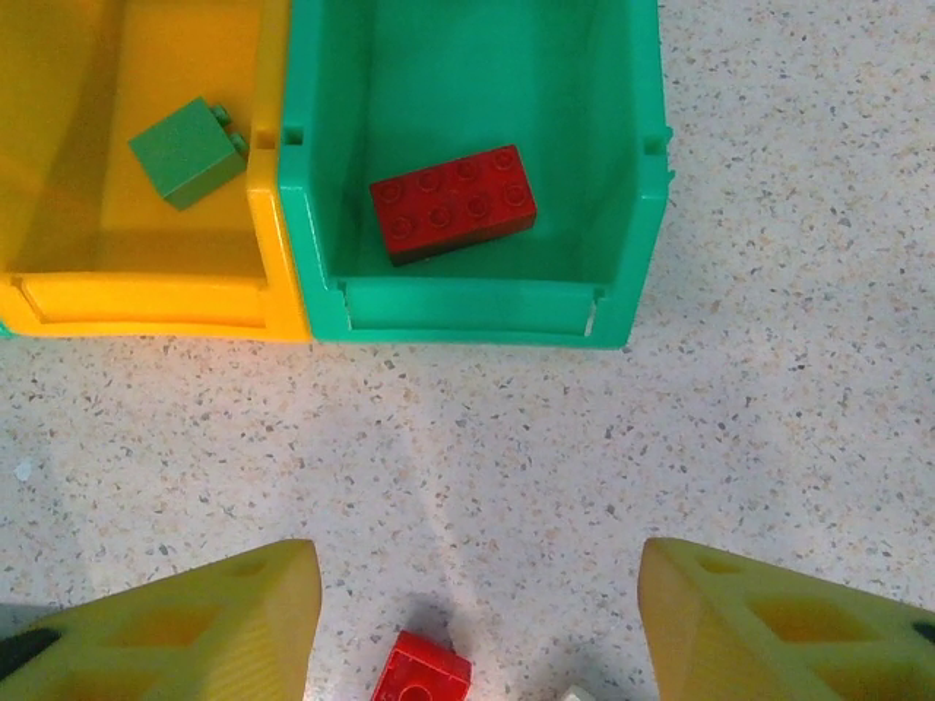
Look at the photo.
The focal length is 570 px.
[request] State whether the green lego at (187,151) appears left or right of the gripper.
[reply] left
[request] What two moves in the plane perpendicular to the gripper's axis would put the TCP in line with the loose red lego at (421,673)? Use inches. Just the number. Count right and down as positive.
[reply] [-0.8, 5.0]
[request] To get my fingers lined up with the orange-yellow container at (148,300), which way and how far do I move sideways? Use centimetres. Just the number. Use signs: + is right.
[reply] -12.4
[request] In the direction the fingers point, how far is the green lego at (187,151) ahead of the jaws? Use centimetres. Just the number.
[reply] 19.0
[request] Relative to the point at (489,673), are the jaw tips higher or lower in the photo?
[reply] Higher
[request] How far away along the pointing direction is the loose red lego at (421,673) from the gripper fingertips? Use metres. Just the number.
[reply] 0.069
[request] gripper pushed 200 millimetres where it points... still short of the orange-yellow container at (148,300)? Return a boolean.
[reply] False
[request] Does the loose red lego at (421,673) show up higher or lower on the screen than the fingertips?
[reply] Lower
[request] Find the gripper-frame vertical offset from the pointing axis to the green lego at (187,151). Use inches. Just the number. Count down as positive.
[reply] -1.7
